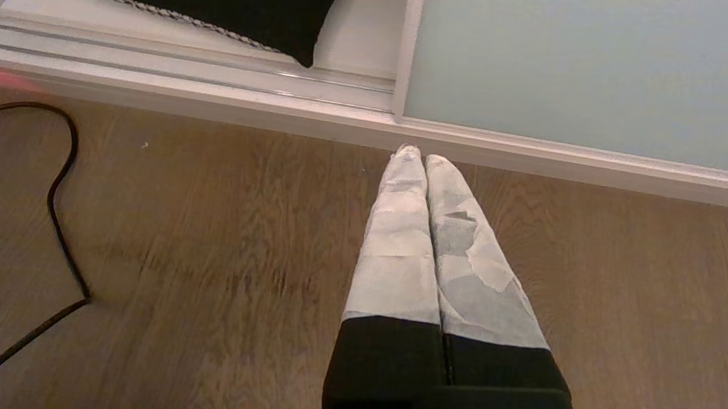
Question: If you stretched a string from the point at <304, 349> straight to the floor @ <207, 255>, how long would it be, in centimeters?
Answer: 21.9cm

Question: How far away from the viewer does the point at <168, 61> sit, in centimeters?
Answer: 81.4cm

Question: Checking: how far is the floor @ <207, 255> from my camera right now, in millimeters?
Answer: 750mm

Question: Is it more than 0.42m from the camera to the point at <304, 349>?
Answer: Yep

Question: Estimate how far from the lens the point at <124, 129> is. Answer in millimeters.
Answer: 837mm

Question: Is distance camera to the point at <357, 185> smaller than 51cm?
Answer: Nope

